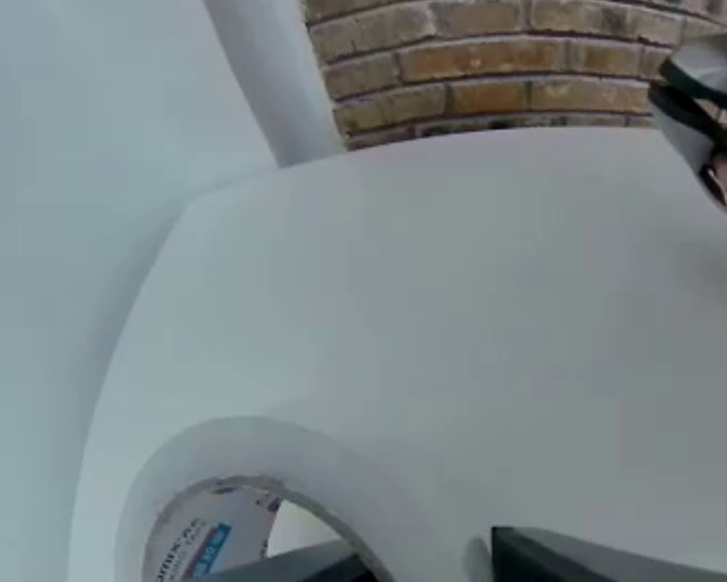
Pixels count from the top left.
Locate the white table and estimate the distance from the camera (cm).
(x=598, y=308), 17 centimetres

How far does the spot at (x=486, y=341) lie from the point of view of this shot? No need to be exact.
Approximately 18 centimetres

What's the distance to the spot at (x=488, y=361) from the camera position? No need to be exact.
Approximately 17 centimetres

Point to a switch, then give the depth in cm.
I don't see the switch anywhere in the frame.

